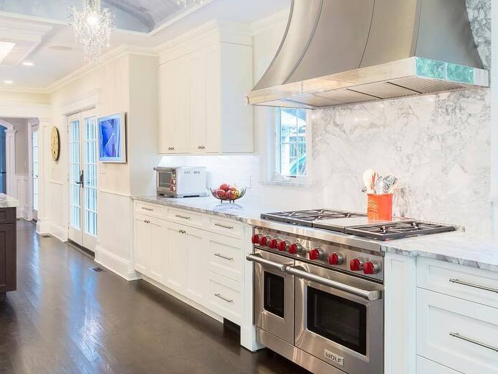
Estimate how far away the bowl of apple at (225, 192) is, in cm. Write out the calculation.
Edges: (209, 189), (243, 196)
True size: about 30.1 cm
Size in pixels = sqrt((243 - 209)^2 + (196 - 189)^2) = 35 px
Focal length: about 500 px
Distance from the camera = focal length * true size / size in pixels = 500 * 30.1 / 35 = 430.0 cm
